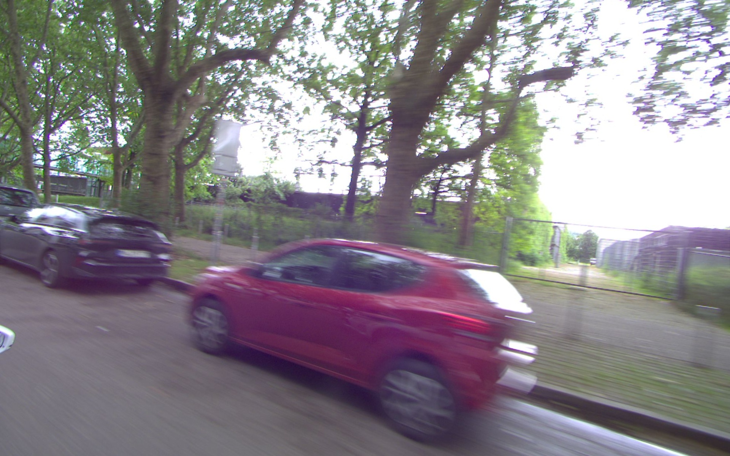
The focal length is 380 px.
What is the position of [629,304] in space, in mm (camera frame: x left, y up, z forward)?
(-8816, -2134, 12572)

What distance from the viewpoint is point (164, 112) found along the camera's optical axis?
36.3ft

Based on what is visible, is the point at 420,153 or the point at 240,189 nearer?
the point at 420,153

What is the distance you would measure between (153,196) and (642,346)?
12519 millimetres

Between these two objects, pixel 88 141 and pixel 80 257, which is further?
pixel 88 141

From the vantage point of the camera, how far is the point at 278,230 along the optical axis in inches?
890

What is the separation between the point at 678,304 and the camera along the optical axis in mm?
12671

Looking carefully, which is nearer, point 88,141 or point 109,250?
point 109,250

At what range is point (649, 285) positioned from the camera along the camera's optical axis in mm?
17199

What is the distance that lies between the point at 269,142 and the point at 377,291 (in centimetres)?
2790

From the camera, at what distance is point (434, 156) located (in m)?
7.26

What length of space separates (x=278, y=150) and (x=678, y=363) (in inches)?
1098

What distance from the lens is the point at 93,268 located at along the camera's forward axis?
6188 mm

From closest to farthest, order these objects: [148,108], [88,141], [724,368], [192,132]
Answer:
[724,368]
[148,108]
[192,132]
[88,141]

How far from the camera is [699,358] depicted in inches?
237

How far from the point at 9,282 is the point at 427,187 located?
21575mm

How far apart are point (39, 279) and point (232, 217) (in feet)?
62.9

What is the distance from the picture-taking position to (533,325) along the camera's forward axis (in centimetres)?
752

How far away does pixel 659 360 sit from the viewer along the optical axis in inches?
236

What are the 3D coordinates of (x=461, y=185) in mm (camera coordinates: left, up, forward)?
(-7155, 3842, 28182)

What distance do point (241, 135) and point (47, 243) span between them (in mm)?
4192

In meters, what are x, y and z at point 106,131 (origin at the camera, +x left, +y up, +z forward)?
(21.35, 8.46, 30.83)

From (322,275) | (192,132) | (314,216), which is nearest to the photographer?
(322,275)
